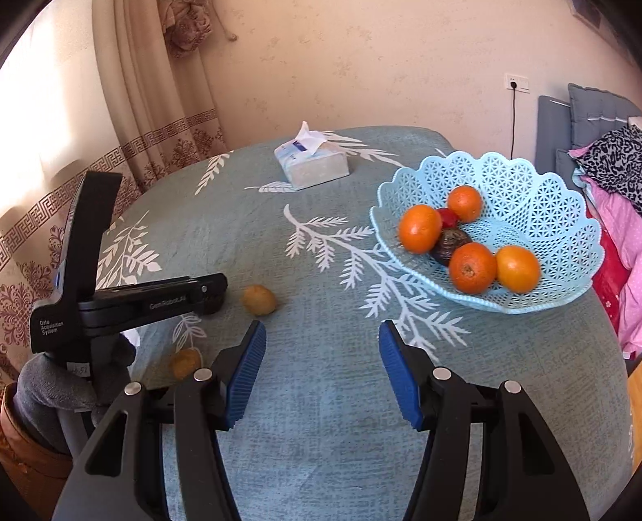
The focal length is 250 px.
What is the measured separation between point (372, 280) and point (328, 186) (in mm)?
186

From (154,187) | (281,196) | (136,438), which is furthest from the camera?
(154,187)

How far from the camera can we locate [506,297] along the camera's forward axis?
158 mm

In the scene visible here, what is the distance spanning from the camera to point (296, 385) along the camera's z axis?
0.502 ft

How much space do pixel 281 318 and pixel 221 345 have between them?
5.6 centimetres

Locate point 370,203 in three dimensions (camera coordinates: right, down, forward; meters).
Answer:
(0.062, -0.071, 0.304)

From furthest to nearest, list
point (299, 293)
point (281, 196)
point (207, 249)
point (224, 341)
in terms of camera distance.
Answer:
point (281, 196)
point (207, 249)
point (299, 293)
point (224, 341)

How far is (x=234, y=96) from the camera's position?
947mm

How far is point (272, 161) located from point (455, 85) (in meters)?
1.019

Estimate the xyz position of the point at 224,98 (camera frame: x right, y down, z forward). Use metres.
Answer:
(-0.459, -0.778, 0.952)

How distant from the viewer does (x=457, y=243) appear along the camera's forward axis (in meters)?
0.190

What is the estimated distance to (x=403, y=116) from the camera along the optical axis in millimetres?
980

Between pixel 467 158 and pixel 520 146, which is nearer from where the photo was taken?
pixel 467 158

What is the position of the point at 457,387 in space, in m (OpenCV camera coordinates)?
(0.044, 0.041, 0.065)

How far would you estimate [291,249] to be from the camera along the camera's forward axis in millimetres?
264

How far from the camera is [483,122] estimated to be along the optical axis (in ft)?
3.030

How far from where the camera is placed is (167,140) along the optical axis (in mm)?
705

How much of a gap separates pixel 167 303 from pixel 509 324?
0.240 metres

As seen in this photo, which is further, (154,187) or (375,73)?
(375,73)

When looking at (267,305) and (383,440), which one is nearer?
(383,440)

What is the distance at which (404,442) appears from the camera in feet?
0.362

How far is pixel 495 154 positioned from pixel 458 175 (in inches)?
2.21

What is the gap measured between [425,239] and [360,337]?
90 millimetres
